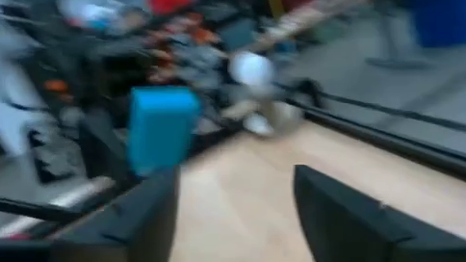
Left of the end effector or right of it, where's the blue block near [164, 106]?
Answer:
Left
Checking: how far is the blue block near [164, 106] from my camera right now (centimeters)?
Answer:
About 19.3 cm
